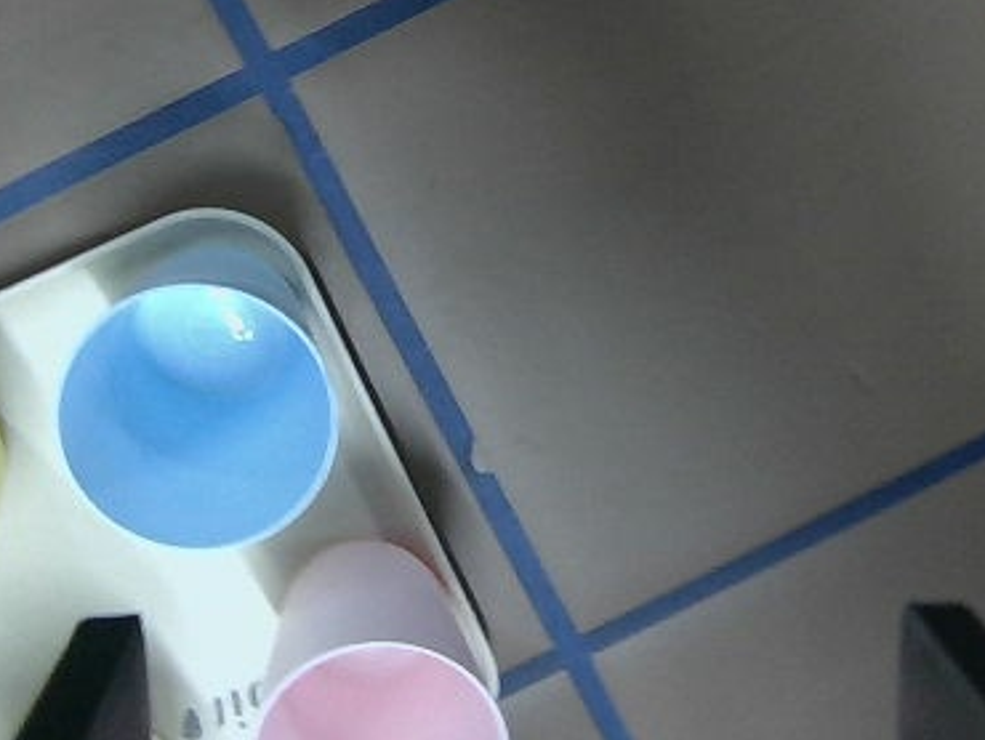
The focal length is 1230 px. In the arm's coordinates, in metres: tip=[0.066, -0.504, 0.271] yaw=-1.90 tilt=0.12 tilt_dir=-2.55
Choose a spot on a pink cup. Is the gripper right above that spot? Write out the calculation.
Pink cup: at (379, 728)
Where the gripper would land: (386, 222)
Error right in the picture: about -0.010 m
Error up in the picture: about -0.166 m
Picture right, in the arm's axes = (cos(yaw), sin(yaw)) = (cos(-1.90), sin(-1.90)) = (-0.323, -0.946)
Picture up, in the arm's axes = (-sin(yaw), cos(yaw)) = (0.946, -0.323)
Move = error right * picture right + error up * picture up = -0.010 * (-0.323, -0.946) + (-0.166) * (0.946, -0.323) = (-0.154, 0.063) m
New position = tip + move = (0.066, -0.504) + (-0.154, 0.063) = (-0.088, -0.441) m
Length of the move = sqrt((-0.154)^2 + 0.063^2) = 0.166 m
Lined up (within 0.02 m)? 0.166 >= 0.02, so no
